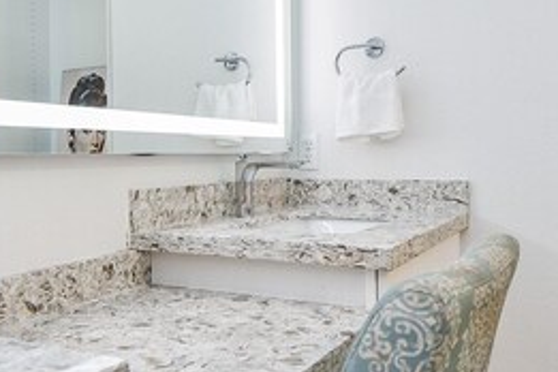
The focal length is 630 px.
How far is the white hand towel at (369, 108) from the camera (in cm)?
197.9
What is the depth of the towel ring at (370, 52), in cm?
207.0
